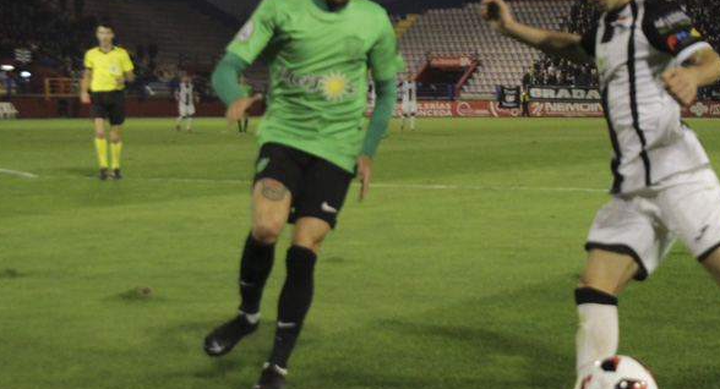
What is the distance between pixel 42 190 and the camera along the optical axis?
14.3 meters

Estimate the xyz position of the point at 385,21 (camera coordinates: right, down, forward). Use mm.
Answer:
(117, -803, 5529)

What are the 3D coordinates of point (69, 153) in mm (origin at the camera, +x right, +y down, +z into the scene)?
(-5244, -747, 21991)

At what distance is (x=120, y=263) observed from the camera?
27.5 feet

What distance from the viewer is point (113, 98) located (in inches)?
635

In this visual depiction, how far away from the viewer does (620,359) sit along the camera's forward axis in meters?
4.30

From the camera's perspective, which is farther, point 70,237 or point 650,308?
point 70,237

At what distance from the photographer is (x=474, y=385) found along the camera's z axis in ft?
15.9

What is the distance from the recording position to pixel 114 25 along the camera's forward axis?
67.6m

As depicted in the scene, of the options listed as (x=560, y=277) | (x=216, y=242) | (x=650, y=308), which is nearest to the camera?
(x=650, y=308)

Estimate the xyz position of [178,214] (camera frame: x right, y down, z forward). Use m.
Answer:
(-1.74, 0.19, 11.60)

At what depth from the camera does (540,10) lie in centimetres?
6756

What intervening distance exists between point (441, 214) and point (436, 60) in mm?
59733

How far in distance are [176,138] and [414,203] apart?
17.6 m

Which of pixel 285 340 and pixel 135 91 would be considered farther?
pixel 135 91

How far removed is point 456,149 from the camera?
23584mm

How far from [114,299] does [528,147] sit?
18.2 m

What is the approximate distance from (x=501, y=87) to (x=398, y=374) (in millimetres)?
54359

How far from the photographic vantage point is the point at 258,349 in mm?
5749

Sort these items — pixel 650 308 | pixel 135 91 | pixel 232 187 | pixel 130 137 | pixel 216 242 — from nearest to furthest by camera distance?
1. pixel 650 308
2. pixel 216 242
3. pixel 232 187
4. pixel 130 137
5. pixel 135 91

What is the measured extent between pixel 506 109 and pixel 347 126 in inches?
2076

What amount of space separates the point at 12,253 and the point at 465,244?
3.36m

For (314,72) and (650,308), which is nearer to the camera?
(314,72)
